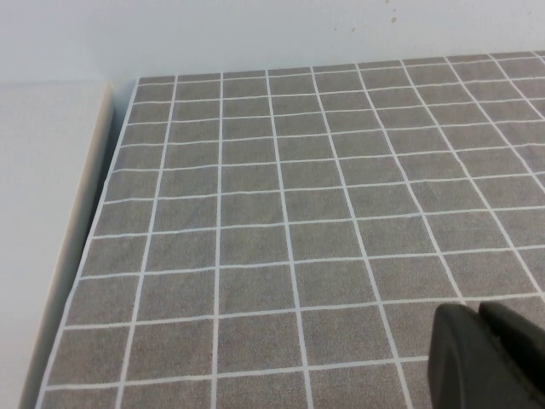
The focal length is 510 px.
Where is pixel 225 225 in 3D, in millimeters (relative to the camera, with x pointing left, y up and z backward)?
(34, -11, -398)

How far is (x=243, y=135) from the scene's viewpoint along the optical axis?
19.46 inches

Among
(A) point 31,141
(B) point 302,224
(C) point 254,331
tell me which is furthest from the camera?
(A) point 31,141

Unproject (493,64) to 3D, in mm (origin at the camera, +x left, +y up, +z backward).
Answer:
(-250, 164, -579)

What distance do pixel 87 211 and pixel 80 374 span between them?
171 millimetres

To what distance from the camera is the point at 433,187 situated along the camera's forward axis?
1.373ft

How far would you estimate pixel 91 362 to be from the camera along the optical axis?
309mm

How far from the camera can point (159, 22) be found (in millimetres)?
558

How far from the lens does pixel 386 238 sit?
0.38 m

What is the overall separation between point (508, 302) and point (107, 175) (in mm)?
335

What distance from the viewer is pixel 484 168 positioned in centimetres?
43.3

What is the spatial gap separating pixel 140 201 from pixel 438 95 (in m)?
0.32

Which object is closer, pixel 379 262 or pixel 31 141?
pixel 379 262

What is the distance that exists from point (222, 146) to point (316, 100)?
0.12 metres

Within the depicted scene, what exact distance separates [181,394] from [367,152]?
0.27 metres

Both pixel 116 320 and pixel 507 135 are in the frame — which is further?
pixel 507 135

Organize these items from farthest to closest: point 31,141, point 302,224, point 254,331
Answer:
point 31,141, point 302,224, point 254,331

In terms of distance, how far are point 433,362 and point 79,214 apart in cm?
36.9

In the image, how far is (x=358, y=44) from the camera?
0.59 metres

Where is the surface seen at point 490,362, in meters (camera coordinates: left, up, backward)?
(-0.036, -0.024, -0.084)

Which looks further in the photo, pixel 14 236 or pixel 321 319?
pixel 14 236

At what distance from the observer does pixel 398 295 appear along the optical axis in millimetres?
336

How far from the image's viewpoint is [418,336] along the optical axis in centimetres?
31.2
